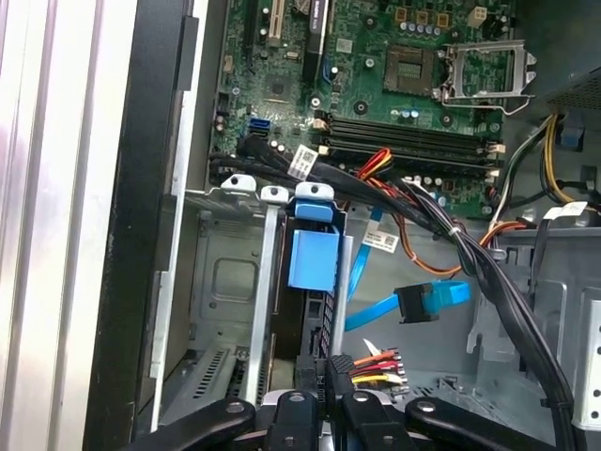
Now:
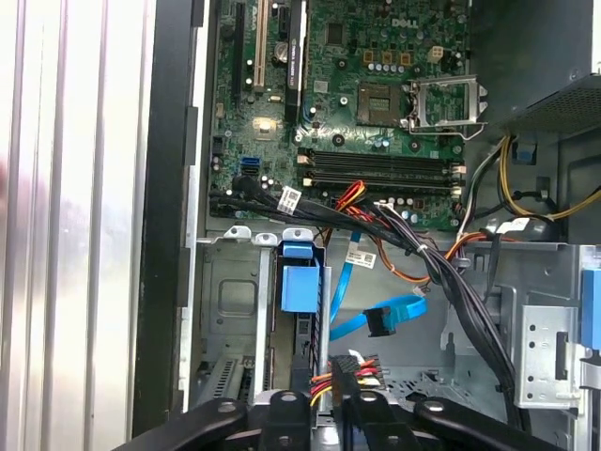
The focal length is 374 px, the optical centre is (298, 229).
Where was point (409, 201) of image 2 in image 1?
[438, 181]
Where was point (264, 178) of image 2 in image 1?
[274, 143]
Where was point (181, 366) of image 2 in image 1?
[155, 347]
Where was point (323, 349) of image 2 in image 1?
[336, 338]
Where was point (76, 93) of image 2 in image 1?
[67, 36]
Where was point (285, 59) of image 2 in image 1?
[306, 11]
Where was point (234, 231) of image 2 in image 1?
[234, 181]
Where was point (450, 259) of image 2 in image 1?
[484, 248]
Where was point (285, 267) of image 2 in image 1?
[297, 231]
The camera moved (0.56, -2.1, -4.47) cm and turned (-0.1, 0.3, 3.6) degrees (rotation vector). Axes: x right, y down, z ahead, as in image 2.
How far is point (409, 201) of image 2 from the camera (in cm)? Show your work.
Match in image 1: (438, 181)
Lens distortion: small
With the camera's turn undone = (438, 181) rotated by (0.1, -0.3, -3.6) degrees = (433, 172)
Shift in y = 172 - 201 = -29 px
Pixels from centre = 172 - 229 = -57 px
Depth = (focal length * move down - pixels from centre * move ahead) / shift = (374 * (-2.1) - (-57) * (-4.47)) / (-29) = (-785.4 - 254.79) / (-29) = -1040.19 / (-29) = 35.9 cm
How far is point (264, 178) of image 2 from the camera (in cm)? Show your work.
Match in image 1: (274, 143)
Lens distortion: small
With the camera's turn undone = (274, 143) rotated by (0.1, -0.3, -3.6) degrees = (267, 144)
Shift in y = 144 - 178 = -34 px
Pixels from centre = 144 - 229 = -85 px
Depth = (focal length * move down - pixels from centre * move ahead) / shift = (374 * (-2.1) - (-85) * (-4.47)) / (-34) = (-785.4 - 379.95) / (-34) = -1165.35 / (-34) = 34.3 cm
